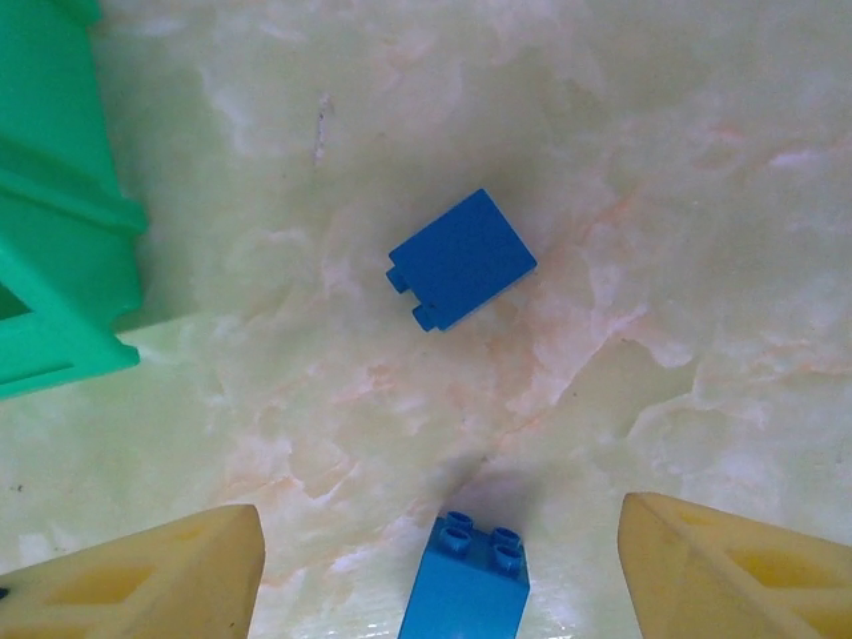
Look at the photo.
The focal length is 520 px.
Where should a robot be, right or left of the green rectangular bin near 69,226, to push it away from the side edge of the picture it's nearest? Left.
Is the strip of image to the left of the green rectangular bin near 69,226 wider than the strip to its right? No.
